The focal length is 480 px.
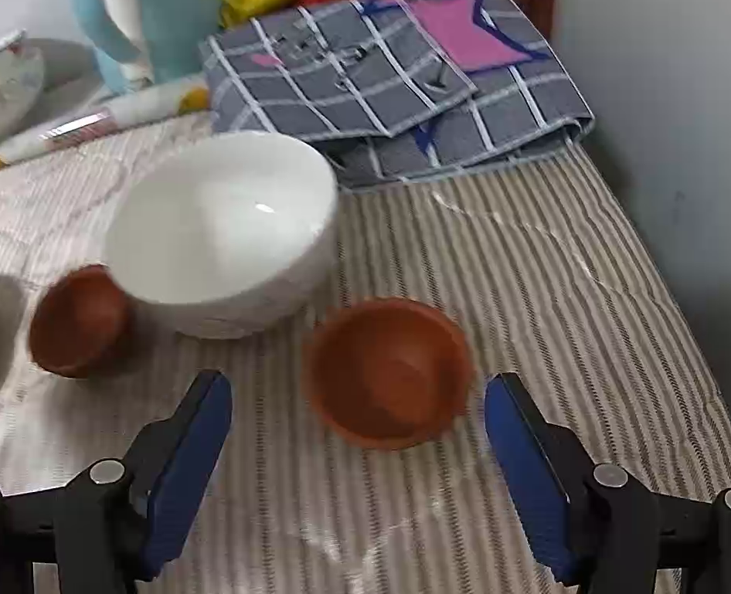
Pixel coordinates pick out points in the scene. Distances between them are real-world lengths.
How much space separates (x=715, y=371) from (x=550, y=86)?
0.293m

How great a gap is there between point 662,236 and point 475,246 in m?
0.265

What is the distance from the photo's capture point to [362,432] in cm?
19.4

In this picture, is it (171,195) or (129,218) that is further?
(171,195)

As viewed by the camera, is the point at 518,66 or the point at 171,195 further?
the point at 518,66

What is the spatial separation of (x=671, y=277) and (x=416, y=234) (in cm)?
29.5

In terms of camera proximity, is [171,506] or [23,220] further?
[23,220]

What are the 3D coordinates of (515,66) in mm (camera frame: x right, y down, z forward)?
(112, -168, 309)

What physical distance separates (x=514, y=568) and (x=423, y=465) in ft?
0.209

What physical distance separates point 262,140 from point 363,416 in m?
0.162

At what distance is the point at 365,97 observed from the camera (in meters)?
0.319

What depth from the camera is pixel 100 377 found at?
0.239 meters

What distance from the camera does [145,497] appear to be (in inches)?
2.70

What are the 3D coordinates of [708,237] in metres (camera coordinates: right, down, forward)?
(0.297, -0.045, 0.333)

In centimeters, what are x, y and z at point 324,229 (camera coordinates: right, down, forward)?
(-1.8, -3.0, 20.9)

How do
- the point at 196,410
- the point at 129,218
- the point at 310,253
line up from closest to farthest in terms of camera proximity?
the point at 196,410 < the point at 310,253 < the point at 129,218

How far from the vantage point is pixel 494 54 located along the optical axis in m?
0.316

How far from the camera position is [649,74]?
35.4 cm

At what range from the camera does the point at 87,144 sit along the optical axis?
384 mm

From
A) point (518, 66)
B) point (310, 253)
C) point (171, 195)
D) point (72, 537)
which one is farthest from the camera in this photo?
point (518, 66)

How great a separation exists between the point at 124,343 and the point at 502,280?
214mm

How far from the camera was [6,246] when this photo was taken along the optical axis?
1.030 feet

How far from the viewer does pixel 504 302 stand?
0.251m
